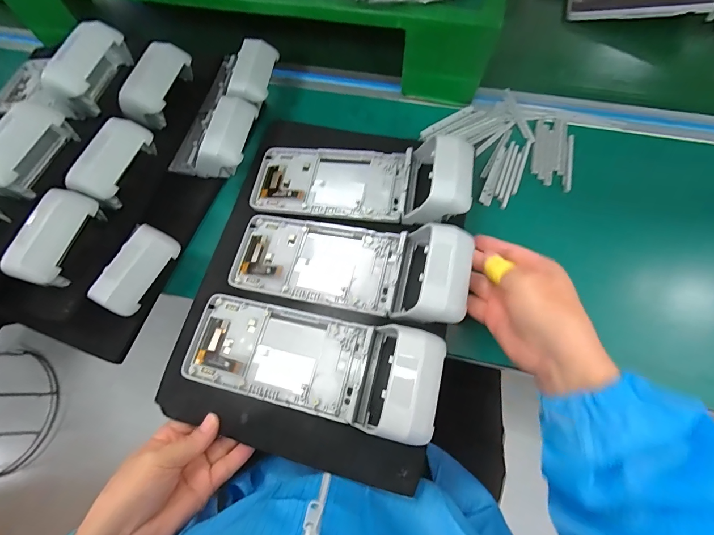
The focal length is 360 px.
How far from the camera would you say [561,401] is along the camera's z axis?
9.37 inches

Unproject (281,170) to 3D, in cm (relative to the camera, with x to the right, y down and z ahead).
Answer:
(-8.4, -10.9, 39.7)

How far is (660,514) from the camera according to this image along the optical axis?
192mm

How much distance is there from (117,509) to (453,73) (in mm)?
506

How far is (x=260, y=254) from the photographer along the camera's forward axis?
0.358m

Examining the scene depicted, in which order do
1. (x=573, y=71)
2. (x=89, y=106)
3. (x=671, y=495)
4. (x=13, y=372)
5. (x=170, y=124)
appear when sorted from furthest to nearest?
(x=13, y=372) → (x=573, y=71) → (x=170, y=124) → (x=89, y=106) → (x=671, y=495)

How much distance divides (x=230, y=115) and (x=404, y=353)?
30.2 centimetres

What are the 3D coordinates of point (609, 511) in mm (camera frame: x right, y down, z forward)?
(149, 144, 210)

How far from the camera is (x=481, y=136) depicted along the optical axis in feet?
1.366

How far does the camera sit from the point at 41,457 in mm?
1021

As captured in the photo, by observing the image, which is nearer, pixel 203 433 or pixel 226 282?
pixel 203 433

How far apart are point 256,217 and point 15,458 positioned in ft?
4.225

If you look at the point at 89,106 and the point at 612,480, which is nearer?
the point at 612,480

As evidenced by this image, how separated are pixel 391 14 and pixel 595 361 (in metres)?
0.366

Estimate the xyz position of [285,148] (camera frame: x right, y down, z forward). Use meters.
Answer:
(-0.083, -0.138, 0.413)

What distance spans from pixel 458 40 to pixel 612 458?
1.281ft

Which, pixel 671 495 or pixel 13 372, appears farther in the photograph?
pixel 13 372

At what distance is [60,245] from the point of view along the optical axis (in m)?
0.293

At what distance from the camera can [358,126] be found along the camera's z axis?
47.1cm

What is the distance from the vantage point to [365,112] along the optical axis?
46.3 centimetres

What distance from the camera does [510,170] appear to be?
1.310ft

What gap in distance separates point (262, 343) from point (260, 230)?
11.9 cm

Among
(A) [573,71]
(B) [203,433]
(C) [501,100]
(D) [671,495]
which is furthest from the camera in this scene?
(A) [573,71]
